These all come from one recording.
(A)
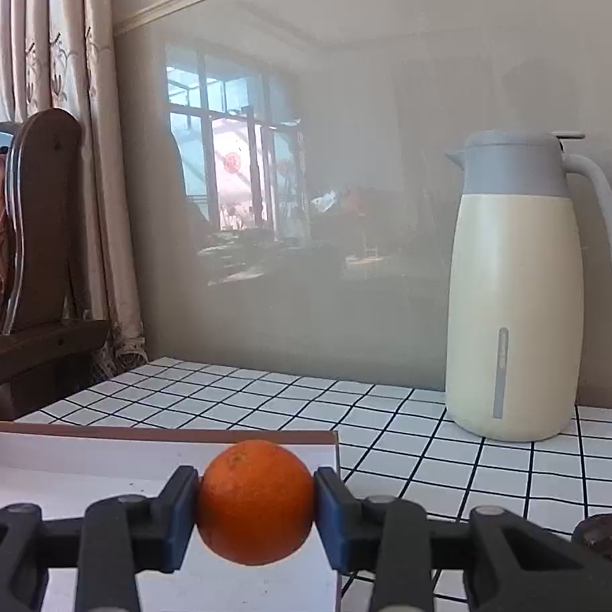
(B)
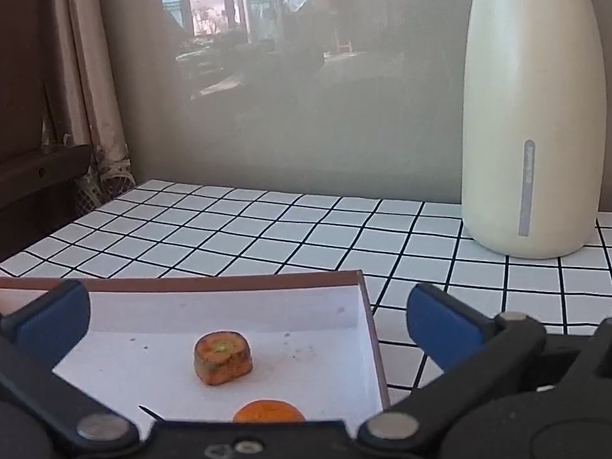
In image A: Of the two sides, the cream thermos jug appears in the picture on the right.
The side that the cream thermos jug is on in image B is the right.
